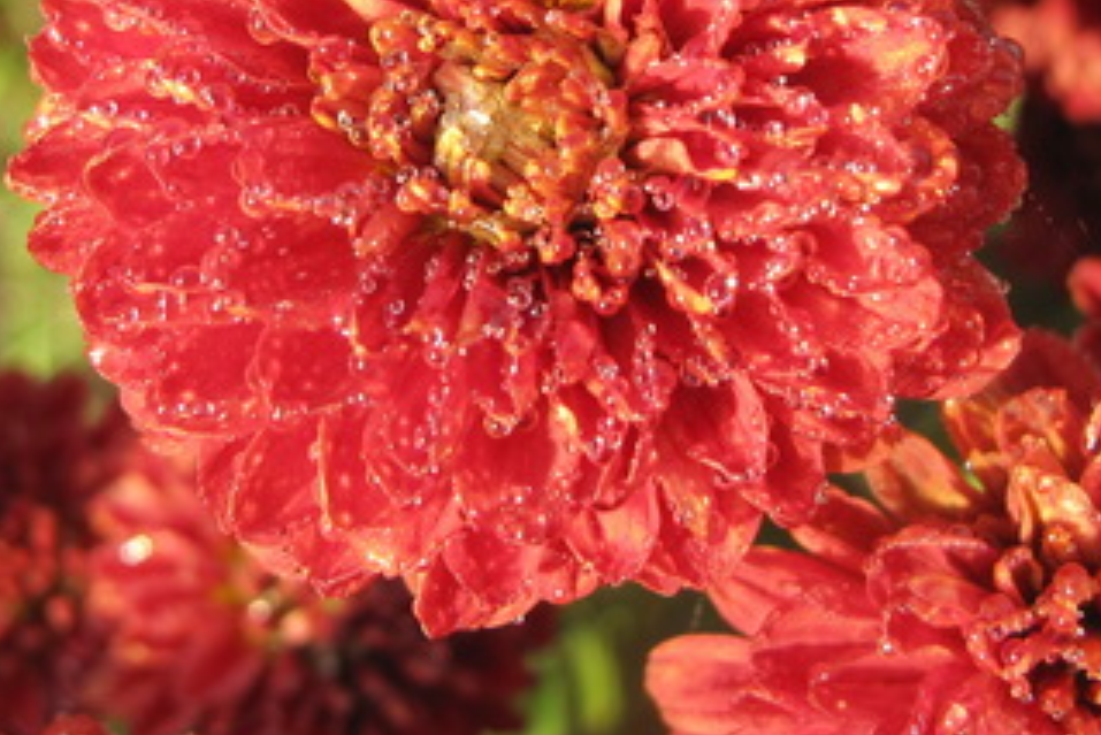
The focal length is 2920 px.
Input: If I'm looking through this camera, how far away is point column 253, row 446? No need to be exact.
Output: 0.17m
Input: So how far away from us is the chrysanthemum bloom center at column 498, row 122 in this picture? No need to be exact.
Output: 0.17m
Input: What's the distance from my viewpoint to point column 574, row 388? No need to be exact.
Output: 0.16m
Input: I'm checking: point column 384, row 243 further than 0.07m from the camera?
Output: Yes
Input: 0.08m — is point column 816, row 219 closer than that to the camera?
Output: No
